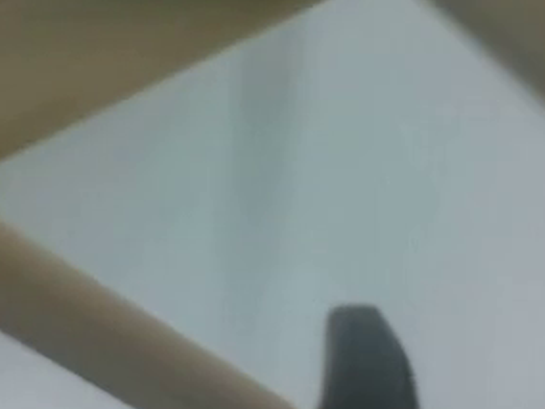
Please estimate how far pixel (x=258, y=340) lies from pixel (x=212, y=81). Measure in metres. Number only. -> 0.070
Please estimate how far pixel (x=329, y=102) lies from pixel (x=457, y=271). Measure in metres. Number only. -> 0.055
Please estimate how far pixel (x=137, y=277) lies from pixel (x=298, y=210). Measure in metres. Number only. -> 0.045
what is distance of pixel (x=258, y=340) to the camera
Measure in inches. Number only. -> 12.0
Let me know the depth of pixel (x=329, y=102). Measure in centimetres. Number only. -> 28.9
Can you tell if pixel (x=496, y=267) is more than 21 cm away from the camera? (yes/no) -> yes
